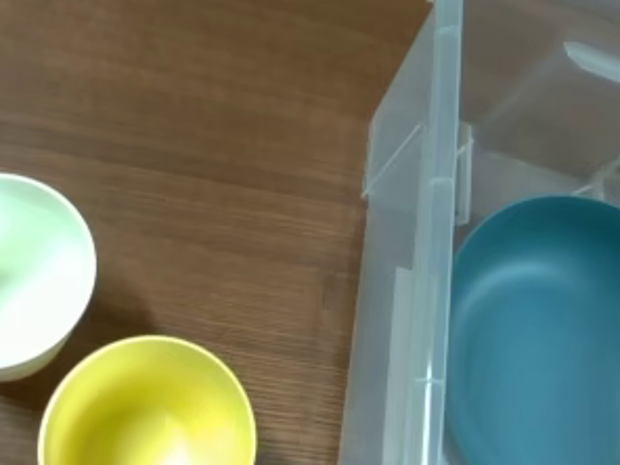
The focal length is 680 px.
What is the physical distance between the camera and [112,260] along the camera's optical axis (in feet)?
1.159

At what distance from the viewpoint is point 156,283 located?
0.355 metres

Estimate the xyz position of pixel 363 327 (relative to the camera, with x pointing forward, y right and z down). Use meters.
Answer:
(0.366, 0.028, 0.050)

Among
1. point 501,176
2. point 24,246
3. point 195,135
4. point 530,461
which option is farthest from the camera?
point 501,176

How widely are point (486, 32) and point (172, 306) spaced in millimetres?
229

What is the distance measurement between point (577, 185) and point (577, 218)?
0.091 meters

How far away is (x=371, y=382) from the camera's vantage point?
1.106 feet

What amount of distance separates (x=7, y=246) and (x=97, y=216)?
64 millimetres

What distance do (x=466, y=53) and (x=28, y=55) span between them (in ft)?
0.829

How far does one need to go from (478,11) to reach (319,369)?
212 mm

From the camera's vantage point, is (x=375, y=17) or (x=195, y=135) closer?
(x=195, y=135)

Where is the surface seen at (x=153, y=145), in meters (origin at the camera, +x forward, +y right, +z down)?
(0.386, -0.089, -0.050)

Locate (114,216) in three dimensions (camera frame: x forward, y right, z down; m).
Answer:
(0.363, -0.105, -0.009)

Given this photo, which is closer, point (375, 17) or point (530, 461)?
point (530, 461)

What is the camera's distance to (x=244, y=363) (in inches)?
13.92

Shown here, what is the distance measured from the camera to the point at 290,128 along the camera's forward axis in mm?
420

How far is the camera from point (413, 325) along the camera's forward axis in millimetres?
262

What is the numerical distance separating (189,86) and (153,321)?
5.79 inches

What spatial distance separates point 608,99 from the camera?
40.5 centimetres

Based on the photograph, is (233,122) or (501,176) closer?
(233,122)

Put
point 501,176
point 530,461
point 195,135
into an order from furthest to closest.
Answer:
1. point 501,176
2. point 195,135
3. point 530,461

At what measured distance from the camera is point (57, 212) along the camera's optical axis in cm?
27.4

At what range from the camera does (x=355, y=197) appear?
0.415 meters
